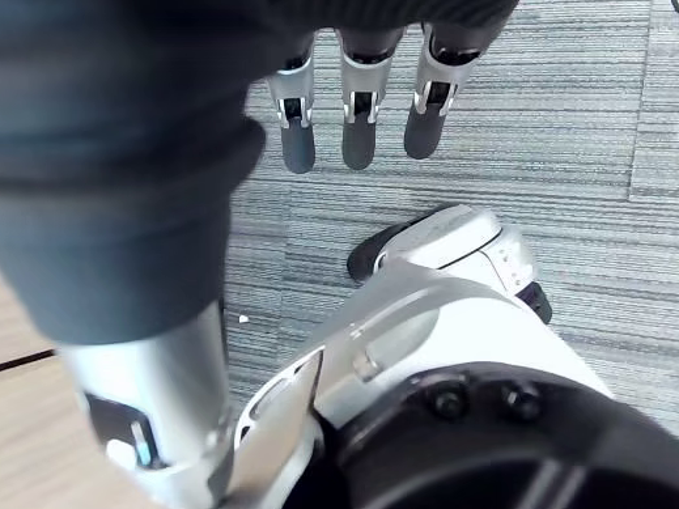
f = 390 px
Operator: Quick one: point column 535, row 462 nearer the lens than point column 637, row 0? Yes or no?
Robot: Yes
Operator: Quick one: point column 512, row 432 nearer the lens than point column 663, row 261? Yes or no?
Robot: Yes
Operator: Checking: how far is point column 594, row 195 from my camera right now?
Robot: About 56.1 cm.
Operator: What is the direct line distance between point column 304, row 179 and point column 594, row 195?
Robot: I get 40.7 cm.
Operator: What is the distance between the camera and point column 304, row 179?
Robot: It's roughly 63.5 cm from the lens.
